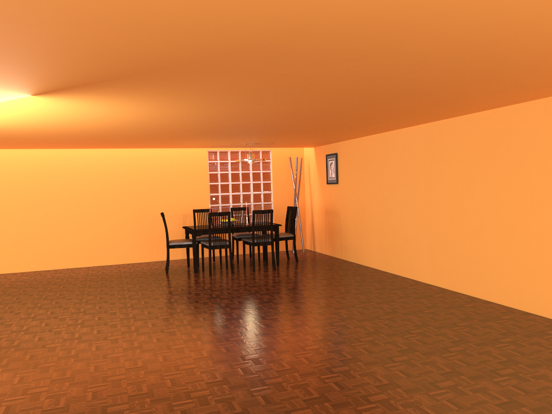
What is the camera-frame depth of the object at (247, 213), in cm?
677.9
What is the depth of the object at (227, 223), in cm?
668.9
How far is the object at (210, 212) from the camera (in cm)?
652.0
